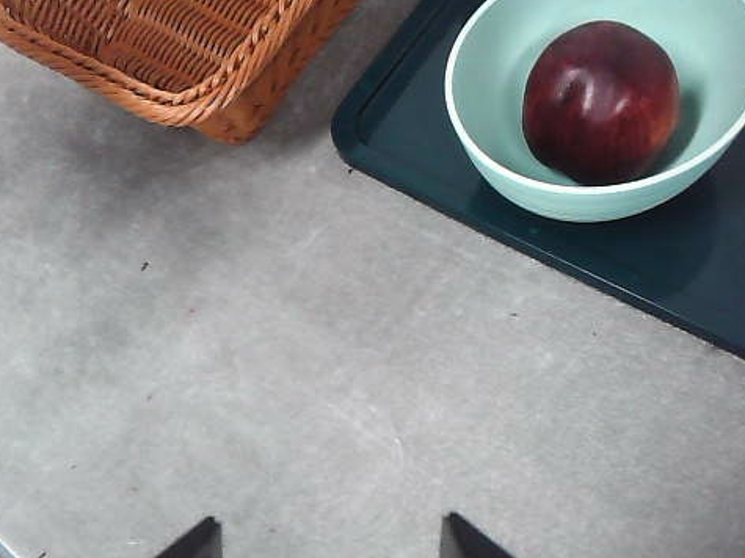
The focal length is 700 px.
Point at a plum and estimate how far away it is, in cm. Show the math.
Position in the image: (598, 101)
Edge pixels: (532, 69), (670, 138)
Apparent size = sqrt((670 - 532)^2 + (138 - 69)^2) = 154 px
Real size: about 6.3 cm
Distance from the camera = focal length * real size / apparent size = 700 * 6.3 / 154 = 28.6 cm
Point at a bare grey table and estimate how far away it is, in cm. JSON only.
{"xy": [286, 403], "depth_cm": 33.1}
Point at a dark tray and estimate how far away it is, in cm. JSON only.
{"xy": [692, 284], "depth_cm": 29.6}
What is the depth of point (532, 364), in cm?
30.6
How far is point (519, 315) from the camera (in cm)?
31.5
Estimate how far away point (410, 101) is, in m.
0.37
